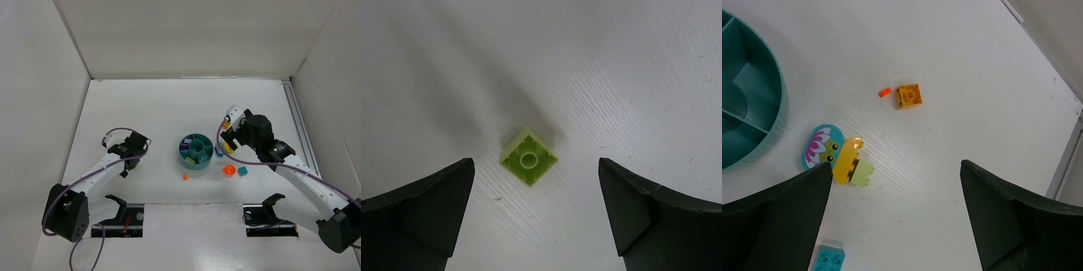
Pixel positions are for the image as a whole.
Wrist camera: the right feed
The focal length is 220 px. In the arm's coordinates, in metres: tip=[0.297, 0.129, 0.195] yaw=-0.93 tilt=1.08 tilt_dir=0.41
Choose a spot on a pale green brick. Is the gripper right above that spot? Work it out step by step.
Pale green brick: at (861, 172)
Spot straight below the gripper: (855, 170)
Offset right in the image ≈ 0.008 m
Offset up in the image ≈ -0.003 m
Image right, in the arm's axes = (cos(yaw), sin(yaw)) = (cos(-0.93), sin(-0.93)) = (0.598, -0.802)
Image up, in the arm's axes = (-sin(yaw), cos(yaw)) = (0.802, 0.598)
Move = offset right × image right + offset up × image up = 0.008 × (0.598, -0.802) + (-0.003) × (0.802, 0.598) = (0.002, -0.008) m
Target = tip + move = (0.297, 0.129) + (0.002, -0.008) = (0.299, 0.121) m
Length of the move = √(0.002² + (-0.008)²) = 0.008 m
Lined up (within 0.02 m)? 0.008 < 0.02, so yes
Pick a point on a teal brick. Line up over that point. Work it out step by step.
Teal brick: at (830, 257)
Spot straight below the gripper: (855, 170)
Offset right in the image ≈ -0.025 m
Offset up in the image ≈ -0.104 m
Image right, in the arm's axes = (cos(yaw), sin(yaw)) = (cos(-0.93), sin(-0.93)) = (0.598, -0.802)
Image up, in the arm's axes = (-sin(yaw), cos(yaw)) = (0.802, 0.598)
Move = offset right × image right + offset up × image up = -0.025 × (0.598, -0.802) + (-0.104) × (0.802, 0.598) = (-0.098, -0.042) m
Target = tip + move = (0.297, 0.129) + (-0.098, -0.042) = (0.199, 0.087) m
Length of the move = √((-0.098)² + (-0.042)²) = 0.107 m
Lined up to begin with (within 0.02 m)? 0.107 ≥ 0.02, so no
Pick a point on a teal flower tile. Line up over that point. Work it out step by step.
Teal flower tile: at (820, 145)
Spot straight below the gripper: (855, 170)
Offset right in the image ≈ -0.043 m
Offset up in the image ≈ 0.028 m
Image right, in the arm's axes = (cos(yaw), sin(yaw)) = (cos(-0.93), sin(-0.93)) = (0.598, -0.802)
Image up, in the arm's axes = (-sin(yaw), cos(yaw)) = (0.802, 0.598)
Move = offset right × image right + offset up × image up = -0.043 × (0.598, -0.802) + 0.028 × (0.802, 0.598) = (-0.003, 0.051) m
Target = tip + move = (0.297, 0.129) + (-0.003, 0.051) = (0.294, 0.180) m
Length of the move = √((-0.003)² + 0.051²) = 0.051 m
Lined up to begin with (within 0.02 m)? 0.051 ≥ 0.02, so no
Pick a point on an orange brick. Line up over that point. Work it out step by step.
Orange brick: at (909, 95)
Spot straight below the gripper: (855, 170)
Offset right in the image ≈ 0.080 m
Offset up in the image ≈ 0.110 m
Image right, in the arm's axes = (cos(yaw), sin(yaw)) = (cos(-0.93), sin(-0.93)) = (0.598, -0.802)
Image up, in the arm's axes = (-sin(yaw), cos(yaw)) = (0.802, 0.598)
Move = offset right × image right + offset up × image up = 0.080 × (0.598, -0.802) + 0.110 × (0.802, 0.598) = (0.136, 0.002) m
Target = tip + move = (0.297, 0.129) + (0.136, 0.002) = (0.433, 0.131) m
Length of the move = √(0.136² + 0.002²) = 0.136 m
Lined up to begin with (within 0.02 m)? 0.136 ≥ 0.02, so no
